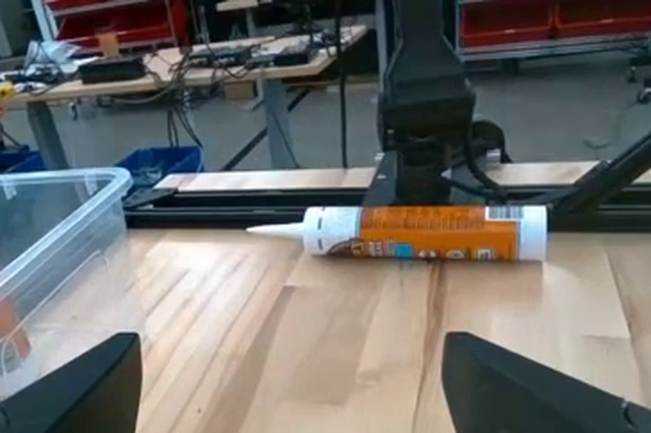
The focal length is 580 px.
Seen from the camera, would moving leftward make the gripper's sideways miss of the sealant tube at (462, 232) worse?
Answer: Yes
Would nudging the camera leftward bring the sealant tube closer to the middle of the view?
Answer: No
